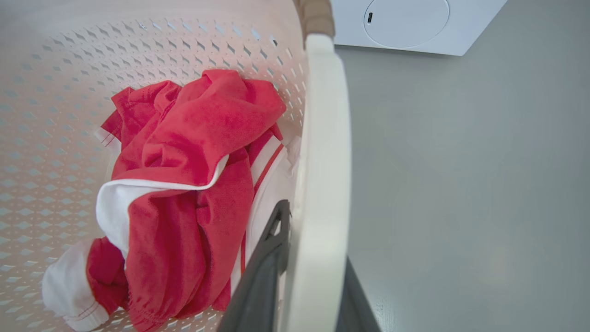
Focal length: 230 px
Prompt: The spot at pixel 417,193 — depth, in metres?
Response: 0.218 m.

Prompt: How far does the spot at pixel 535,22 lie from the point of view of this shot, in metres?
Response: 0.205 m.

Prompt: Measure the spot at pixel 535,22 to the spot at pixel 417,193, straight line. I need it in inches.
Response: 8.2 in.

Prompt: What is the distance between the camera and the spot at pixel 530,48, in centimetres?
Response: 20.5 cm.

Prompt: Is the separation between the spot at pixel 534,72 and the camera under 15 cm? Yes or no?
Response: No.

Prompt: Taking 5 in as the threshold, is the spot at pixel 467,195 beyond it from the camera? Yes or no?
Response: Yes.

